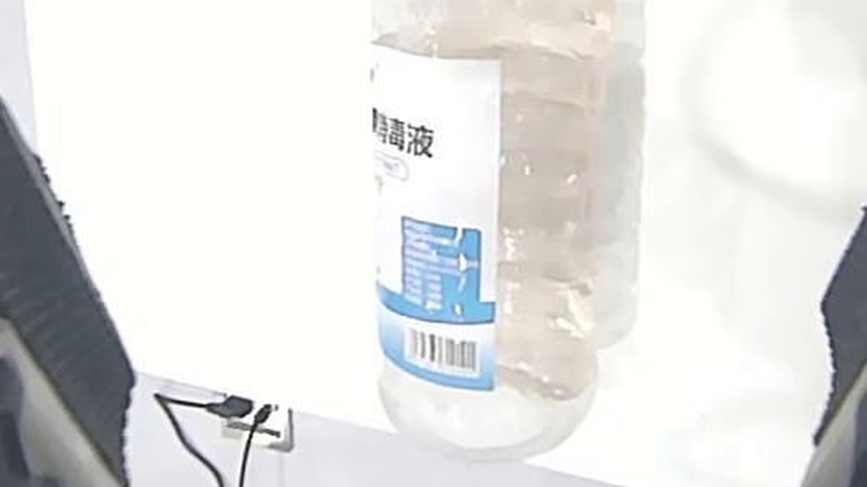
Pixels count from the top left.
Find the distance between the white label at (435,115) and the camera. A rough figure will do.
Looks like 21 centimetres.
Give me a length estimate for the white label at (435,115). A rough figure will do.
around 9 centimetres
